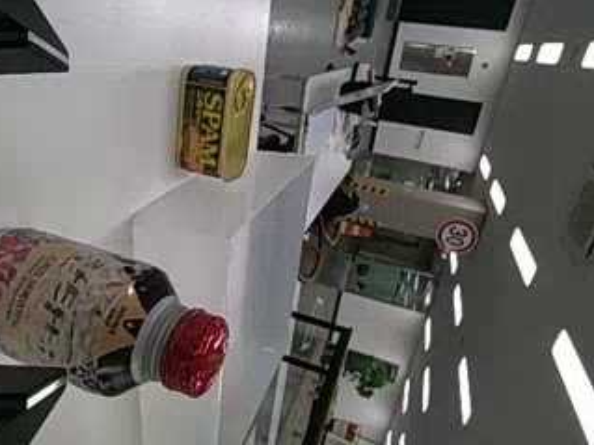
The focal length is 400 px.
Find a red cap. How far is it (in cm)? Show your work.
Position in the image: (194, 352)
Edge pixels: (181, 391), (208, 316)
Span in pixels = √((208 − 181)² + (391 − 316)²) = 80 px
True span ≈ 3.5 cm
Distance = focal length × true span ÷ span in pixels = 400 × 3.5 ÷ 80 = 17.5 cm
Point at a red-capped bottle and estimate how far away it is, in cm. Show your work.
Position in the image: (71, 308)
Edge pixels: (70, 378), (112, 253)
Span in pixels = √((112 − 70)² + (378 − 253)²) = 132 px
True span ≈ 6.0 cm
Distance = focal length × true span ÷ span in pixels = 400 × 6.0 ÷ 132 = 18.2 cm
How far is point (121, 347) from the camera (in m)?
0.176
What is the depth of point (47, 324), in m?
0.177
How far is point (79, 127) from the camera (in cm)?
25.2
